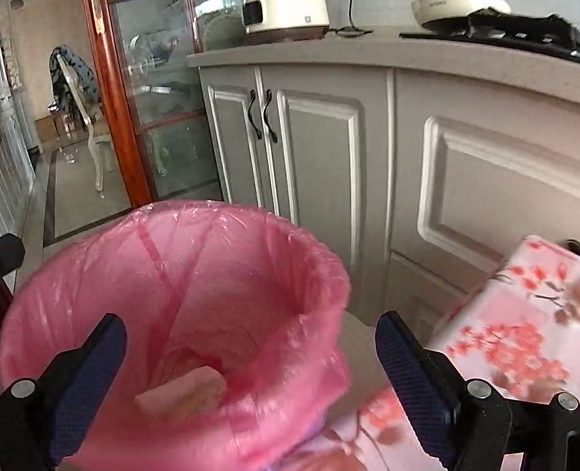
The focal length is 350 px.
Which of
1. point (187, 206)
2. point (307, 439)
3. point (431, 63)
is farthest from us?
point (431, 63)

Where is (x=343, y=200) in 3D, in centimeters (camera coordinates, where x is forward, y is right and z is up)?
(69.2, 10.8, 7.0)

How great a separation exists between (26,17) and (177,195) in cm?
468.1

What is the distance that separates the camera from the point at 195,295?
335 millimetres

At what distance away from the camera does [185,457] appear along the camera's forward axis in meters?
0.121

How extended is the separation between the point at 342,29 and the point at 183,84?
620 millimetres

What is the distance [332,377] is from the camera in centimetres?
19.2

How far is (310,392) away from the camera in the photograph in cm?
15.4

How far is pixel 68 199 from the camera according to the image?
7.149 feet

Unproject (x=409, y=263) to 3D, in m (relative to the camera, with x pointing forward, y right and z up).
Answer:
(0.597, 0.214, -0.050)

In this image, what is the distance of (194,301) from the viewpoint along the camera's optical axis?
337mm

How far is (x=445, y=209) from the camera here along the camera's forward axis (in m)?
0.490

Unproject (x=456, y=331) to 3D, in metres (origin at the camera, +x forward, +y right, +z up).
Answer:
(0.250, 0.136, -0.077)

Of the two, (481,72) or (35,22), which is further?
(35,22)

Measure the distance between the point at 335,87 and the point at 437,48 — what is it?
0.240m

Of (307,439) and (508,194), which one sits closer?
(307,439)

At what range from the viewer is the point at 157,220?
30.3cm

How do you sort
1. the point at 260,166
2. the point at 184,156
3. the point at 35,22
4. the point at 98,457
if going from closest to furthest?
the point at 98,457, the point at 260,166, the point at 184,156, the point at 35,22

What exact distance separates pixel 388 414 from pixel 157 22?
1.300 m

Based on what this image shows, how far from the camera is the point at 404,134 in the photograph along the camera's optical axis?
49.6cm

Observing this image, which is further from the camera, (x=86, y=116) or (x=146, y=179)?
(x=86, y=116)

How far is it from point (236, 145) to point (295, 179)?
0.930 feet

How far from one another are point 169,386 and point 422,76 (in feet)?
1.623
